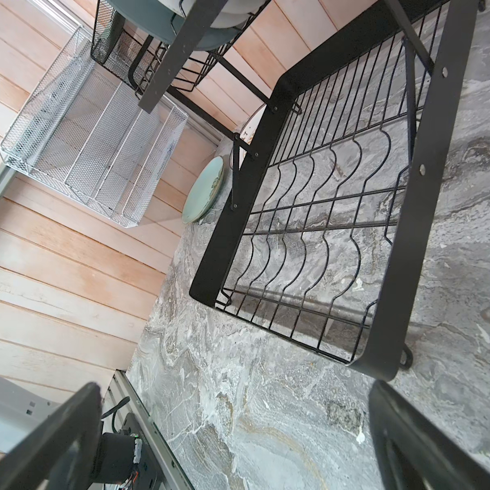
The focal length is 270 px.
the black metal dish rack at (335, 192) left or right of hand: right
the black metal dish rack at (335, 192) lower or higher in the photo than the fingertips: higher
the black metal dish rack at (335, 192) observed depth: 36cm
